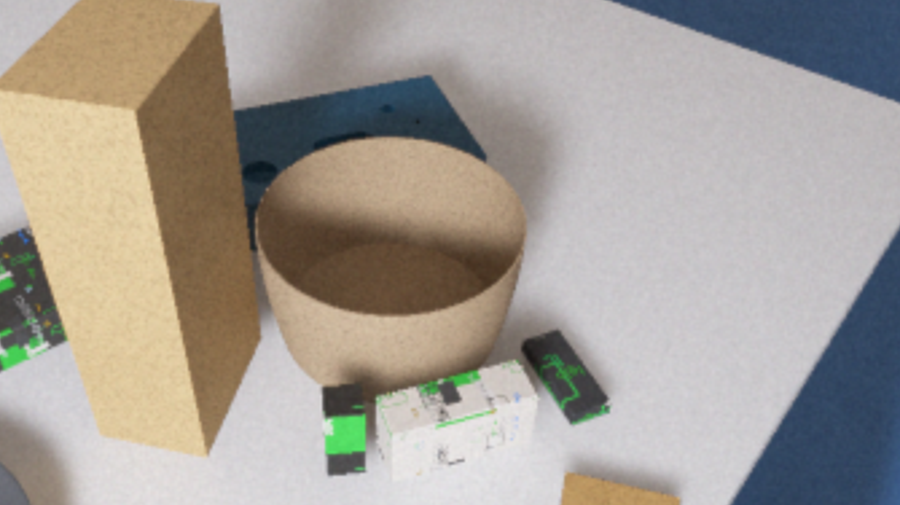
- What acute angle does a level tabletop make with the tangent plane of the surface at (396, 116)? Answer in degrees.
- about 2°
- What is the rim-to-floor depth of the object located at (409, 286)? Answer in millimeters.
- about 88 mm
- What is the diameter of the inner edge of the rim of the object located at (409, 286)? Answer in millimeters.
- about 165 mm
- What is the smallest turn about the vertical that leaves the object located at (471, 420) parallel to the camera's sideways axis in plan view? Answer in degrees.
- about 21°
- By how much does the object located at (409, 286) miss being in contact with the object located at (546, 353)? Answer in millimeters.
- about 15 mm
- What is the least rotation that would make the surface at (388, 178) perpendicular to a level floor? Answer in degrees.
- about 5°
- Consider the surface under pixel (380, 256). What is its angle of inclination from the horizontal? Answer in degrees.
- about 2°
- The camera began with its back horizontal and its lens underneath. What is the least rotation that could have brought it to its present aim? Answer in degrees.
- about 47°
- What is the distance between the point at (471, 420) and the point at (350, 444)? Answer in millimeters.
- about 69 mm
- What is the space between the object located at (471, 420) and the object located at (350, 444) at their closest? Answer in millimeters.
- about 8 mm
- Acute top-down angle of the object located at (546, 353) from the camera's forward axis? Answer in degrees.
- about 28°
